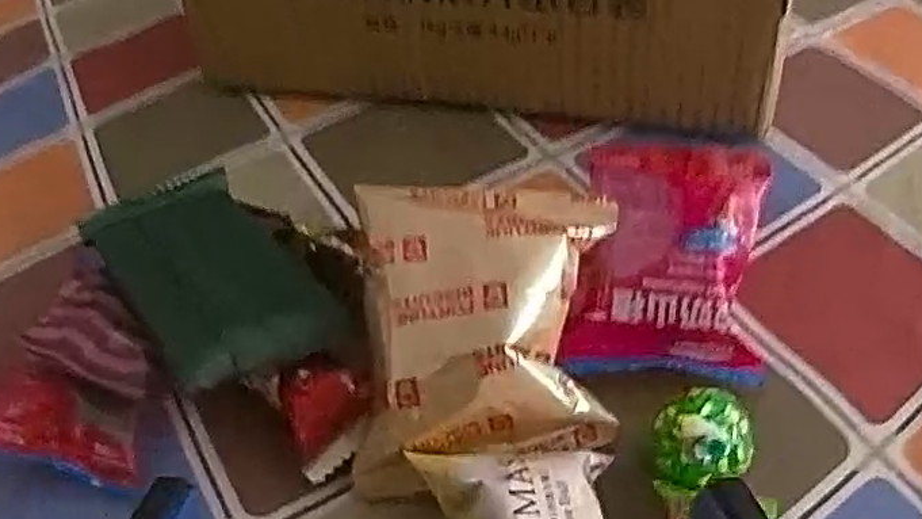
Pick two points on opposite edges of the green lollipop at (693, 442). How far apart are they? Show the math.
Physical size ≈ 2.6 cm
Endpoints: (651, 464), (748, 415)
Apparent size = √((748 − 651)² + (464 − 415)²) = 109 px
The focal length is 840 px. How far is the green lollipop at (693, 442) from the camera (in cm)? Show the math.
Depth = focal length × physical size / apparent size = 840 × 2.6 / 109 = 20.0 cm
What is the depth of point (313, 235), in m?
0.252
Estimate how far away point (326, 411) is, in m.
0.209
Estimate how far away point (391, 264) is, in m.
0.202
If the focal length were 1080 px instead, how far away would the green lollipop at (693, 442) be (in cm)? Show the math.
Depth = focal length × physical size / apparent size = 1080 × 2.6 / 109 = 25.8 cm
